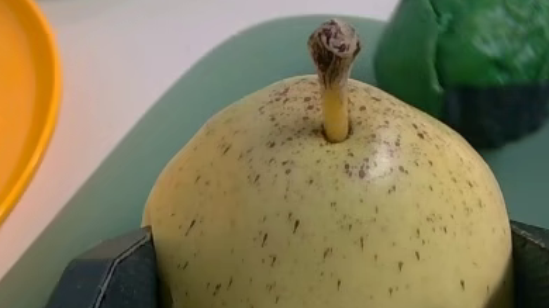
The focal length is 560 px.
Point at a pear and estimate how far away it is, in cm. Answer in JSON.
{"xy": [330, 283], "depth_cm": 7.7}
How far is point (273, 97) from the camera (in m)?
0.10
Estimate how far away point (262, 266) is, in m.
0.08
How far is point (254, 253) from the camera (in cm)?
8.0
